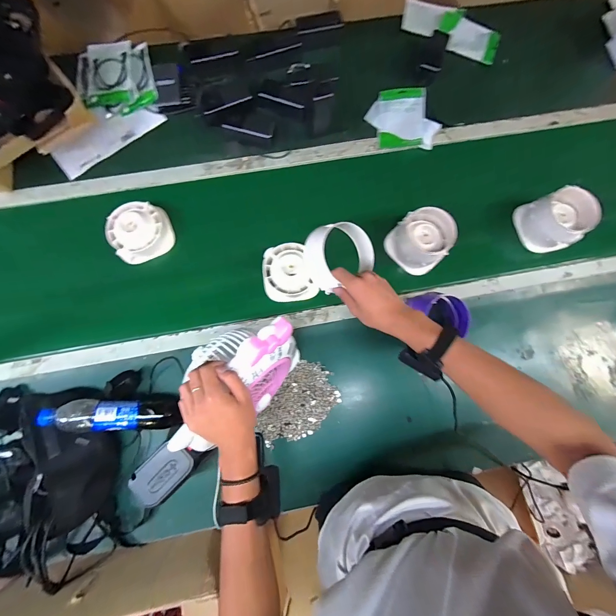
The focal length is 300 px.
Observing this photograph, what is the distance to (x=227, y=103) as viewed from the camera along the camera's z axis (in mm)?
725

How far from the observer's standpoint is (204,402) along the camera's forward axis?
419 mm

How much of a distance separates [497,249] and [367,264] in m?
0.50

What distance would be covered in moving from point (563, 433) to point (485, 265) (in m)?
0.64

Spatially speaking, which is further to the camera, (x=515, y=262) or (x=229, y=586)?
(x=515, y=262)

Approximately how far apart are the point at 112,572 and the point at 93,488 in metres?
0.16

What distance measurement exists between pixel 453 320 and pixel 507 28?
52.81 inches

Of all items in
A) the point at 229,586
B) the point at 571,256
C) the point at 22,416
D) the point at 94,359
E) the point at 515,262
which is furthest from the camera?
the point at 571,256

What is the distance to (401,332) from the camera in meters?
0.44

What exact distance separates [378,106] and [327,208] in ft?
1.25

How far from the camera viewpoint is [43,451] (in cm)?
57.0

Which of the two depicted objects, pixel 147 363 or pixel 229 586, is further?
pixel 147 363

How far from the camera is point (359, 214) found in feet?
3.57

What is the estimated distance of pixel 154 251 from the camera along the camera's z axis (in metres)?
0.73

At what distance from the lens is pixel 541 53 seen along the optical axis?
1092 mm

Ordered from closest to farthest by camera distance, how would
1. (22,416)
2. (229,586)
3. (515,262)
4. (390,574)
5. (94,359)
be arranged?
(390,574)
(229,586)
(22,416)
(94,359)
(515,262)

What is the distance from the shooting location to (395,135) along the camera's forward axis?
79.5 cm

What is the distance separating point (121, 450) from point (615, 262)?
4.222ft

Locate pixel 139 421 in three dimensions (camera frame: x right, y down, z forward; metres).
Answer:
(-0.344, 0.232, 0.607)

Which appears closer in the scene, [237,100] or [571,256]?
[237,100]

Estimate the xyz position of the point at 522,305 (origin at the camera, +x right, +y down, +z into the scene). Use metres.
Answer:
(0.531, -0.005, 0.737)

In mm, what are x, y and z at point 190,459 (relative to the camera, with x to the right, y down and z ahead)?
(-209, 269, 529)

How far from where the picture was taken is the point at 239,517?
1.268 ft
